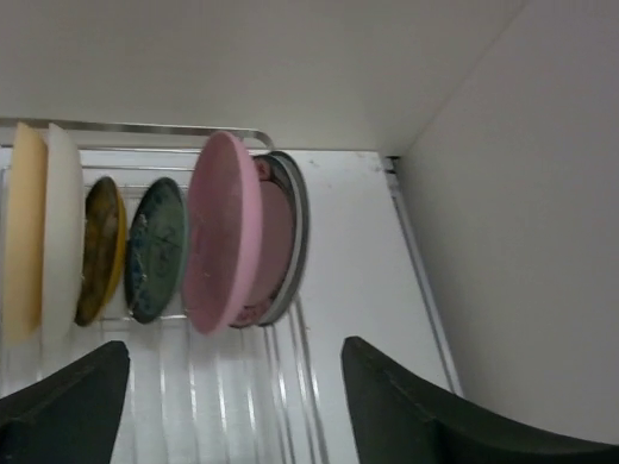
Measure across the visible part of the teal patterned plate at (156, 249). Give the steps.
True size ≈ 14.5 cm
Edge pixels: (150, 322), (161, 177)
Size in pixels = √((161 − 150)² + (322 − 177)²) = 145 px
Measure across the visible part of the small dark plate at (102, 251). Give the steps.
True size ≈ 12.9 cm
Edge pixels: (97, 317), (110, 177)
Size in pixels = √((110 − 97)² + (317 − 177)²) = 141 px
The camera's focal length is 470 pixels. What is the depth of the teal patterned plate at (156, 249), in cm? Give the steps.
Distance = focal length × true size / size in pixels = 470 × 14.5 / 145 = 47.0 cm
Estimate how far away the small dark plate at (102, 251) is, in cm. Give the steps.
Distance = focal length × true size / size in pixels = 470 × 12.9 / 141 = 43.0 cm
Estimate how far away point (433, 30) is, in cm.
51.6
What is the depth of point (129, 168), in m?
0.592
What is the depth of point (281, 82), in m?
0.555
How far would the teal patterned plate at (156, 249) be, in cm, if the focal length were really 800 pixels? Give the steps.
Distance = focal length × true size / size in pixels = 800 × 14.5 / 145 = 80.0 cm
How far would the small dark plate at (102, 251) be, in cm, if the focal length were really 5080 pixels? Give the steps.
Distance = focal length × true size / size in pixels = 5080 × 12.9 / 141 = 464.8 cm
